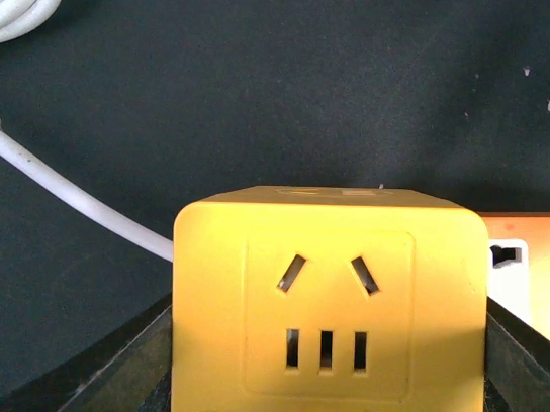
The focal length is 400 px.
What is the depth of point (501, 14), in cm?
16.4
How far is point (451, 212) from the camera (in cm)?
7.1
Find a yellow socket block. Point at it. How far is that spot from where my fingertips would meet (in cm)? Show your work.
Where the fingertips would meet: pixel (326, 309), depth ≈ 9.6 cm
Yellow socket block: pixel (322, 300), depth ≈ 7.1 cm
Ahead = object depth − fingertip depth = 7.1 − 9.6 = -2.5 cm
Right of the fingertips ≈ -0.1 cm
Down from the fingertips ≈ -1.0 cm
Total distance = √(ahead² + right² + down²) = √((-2.5)² + (-0.1)² + (-1.0)²) = 2.7 cm
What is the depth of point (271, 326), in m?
0.071
